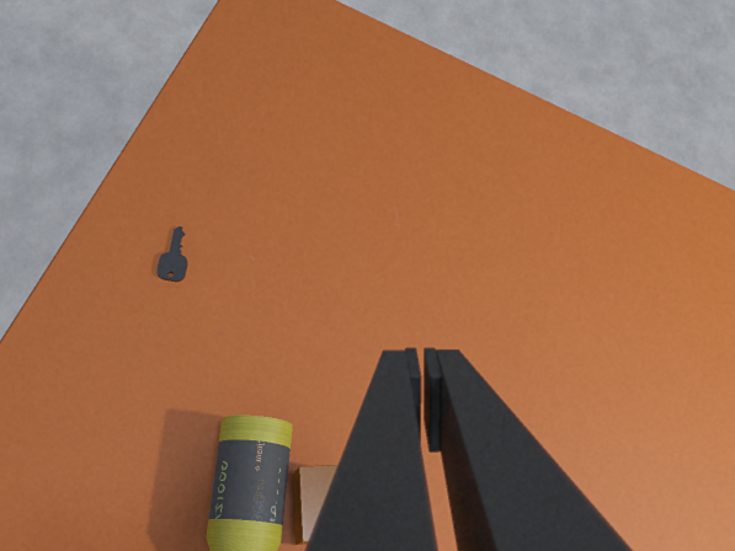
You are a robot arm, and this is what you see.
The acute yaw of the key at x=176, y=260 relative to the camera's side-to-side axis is 84 degrees.
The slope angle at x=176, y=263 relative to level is 0 degrees.
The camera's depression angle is 67 degrees.
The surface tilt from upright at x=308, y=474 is 90 degrees.
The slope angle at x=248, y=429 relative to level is 16 degrees.
